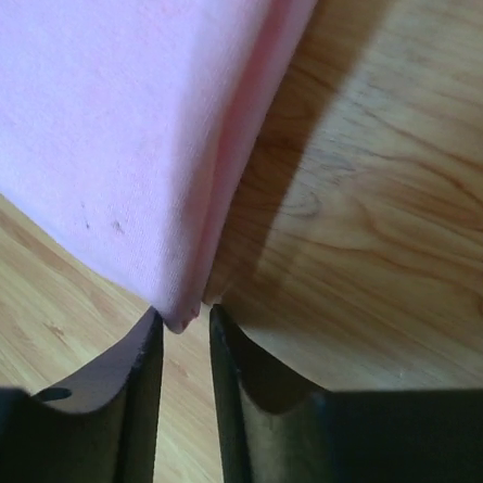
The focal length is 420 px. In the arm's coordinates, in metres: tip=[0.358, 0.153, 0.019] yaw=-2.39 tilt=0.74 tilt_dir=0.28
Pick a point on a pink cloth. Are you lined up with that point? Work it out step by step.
Pink cloth: at (110, 114)
Going straight down, the gripper lands at: (187, 316)
Error right in the picture ≈ -0.011 m
Error up in the picture ≈ 0.070 m
Picture right, in the arm's axes = (cos(yaw), sin(yaw)) = (cos(-2.39), sin(-2.39)) = (-0.731, -0.683)
Picture up, in the arm's axes = (-sin(yaw), cos(yaw)) = (0.683, -0.731)
Move = error right * picture right + error up * picture up = -0.011 * (-0.731, -0.683) + 0.070 * (0.683, -0.731) = (0.056, -0.044) m
Target = tip + move = (0.358, 0.153) + (0.056, -0.044) = (0.414, 0.109) m
Length of the move = sqrt(0.056^2 + (-0.044)^2) = 0.071 m
Lined up (within 0.02 m)? 0.071 >= 0.02, so no
